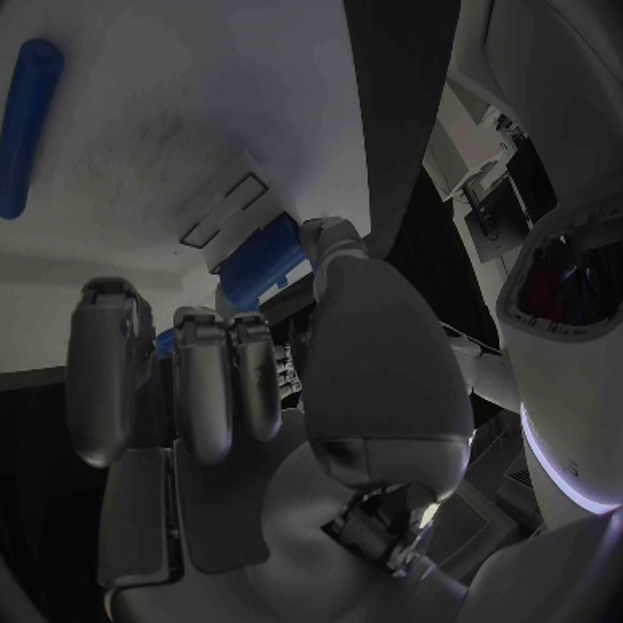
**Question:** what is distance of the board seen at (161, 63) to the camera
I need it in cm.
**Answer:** I'd estimate 3.8 cm.

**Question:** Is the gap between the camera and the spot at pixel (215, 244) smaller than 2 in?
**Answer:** No

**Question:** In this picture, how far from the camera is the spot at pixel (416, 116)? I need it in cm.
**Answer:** Approximately 13.2 cm.

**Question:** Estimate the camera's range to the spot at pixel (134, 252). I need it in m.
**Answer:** Estimated at 0.103 m.

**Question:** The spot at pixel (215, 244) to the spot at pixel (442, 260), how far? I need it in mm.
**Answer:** That's roughly 1350 mm.

